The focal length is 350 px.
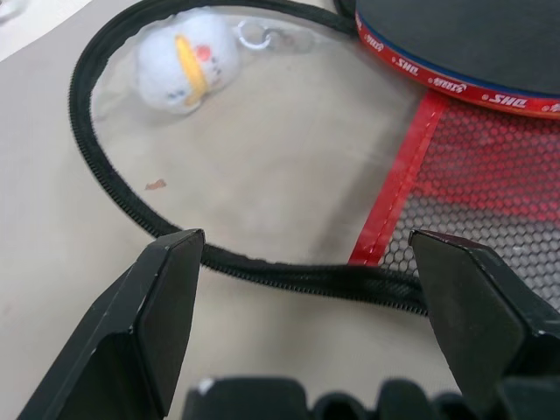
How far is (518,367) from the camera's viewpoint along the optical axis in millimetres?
61

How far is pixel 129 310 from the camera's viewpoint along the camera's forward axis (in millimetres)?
61

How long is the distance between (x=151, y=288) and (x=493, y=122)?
0.161m

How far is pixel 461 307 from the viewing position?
75 mm

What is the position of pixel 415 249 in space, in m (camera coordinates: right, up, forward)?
(0.040, -0.011, 0.102)

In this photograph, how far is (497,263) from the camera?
0.071 meters

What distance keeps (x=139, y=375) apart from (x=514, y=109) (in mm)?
178

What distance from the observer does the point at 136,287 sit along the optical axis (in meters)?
0.066

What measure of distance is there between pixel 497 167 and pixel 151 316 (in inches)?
5.77

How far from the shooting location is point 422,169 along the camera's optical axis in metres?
0.152

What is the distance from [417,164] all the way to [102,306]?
0.137m

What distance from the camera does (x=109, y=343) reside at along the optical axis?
5.8 centimetres

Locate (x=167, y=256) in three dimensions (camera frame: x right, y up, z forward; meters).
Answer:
(-0.024, -0.010, 0.075)

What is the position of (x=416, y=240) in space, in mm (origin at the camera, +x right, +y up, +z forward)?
(40, -8, 101)

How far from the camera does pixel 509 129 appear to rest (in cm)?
15.4

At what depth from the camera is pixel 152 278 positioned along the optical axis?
2.67 inches
